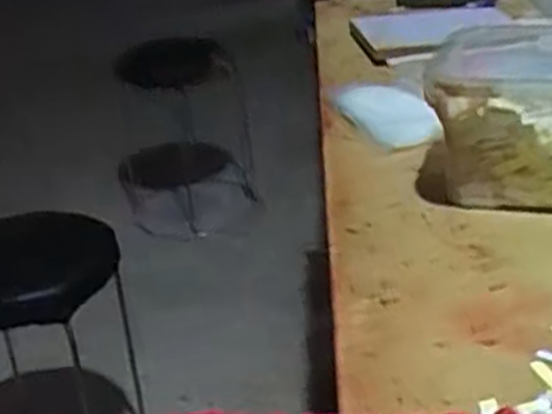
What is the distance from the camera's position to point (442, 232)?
28.44 inches

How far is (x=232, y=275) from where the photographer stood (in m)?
1.970

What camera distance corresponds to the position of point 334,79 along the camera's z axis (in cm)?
111.8

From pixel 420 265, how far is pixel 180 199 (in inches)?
67.91

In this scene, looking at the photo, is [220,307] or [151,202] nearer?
[220,307]

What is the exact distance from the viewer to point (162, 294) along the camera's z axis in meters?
1.947

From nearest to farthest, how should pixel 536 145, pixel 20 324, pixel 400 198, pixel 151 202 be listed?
pixel 536 145
pixel 400 198
pixel 20 324
pixel 151 202

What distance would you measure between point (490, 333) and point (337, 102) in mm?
428

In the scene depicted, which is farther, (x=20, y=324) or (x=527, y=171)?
(x=20, y=324)

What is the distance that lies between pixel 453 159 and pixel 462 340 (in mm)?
196

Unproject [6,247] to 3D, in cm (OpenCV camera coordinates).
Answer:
(-39.5, 5.9, 127.6)

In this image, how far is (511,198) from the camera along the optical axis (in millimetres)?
725

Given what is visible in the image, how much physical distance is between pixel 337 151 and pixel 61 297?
492mm

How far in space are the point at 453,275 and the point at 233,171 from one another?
165.8cm

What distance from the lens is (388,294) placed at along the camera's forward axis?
63.9 centimetres

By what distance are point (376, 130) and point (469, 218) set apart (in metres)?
0.199

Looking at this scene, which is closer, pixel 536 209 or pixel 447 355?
pixel 447 355

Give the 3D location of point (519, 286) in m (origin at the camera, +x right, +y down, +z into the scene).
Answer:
(0.180, 0.059, 0.630)

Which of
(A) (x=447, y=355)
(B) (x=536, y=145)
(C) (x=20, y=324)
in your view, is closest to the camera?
(A) (x=447, y=355)

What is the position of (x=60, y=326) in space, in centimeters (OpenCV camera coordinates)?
(-29.5, 16.3, 119.2)

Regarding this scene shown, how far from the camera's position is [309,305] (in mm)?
1901

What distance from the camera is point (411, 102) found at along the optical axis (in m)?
0.924

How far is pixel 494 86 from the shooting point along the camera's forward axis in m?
0.689
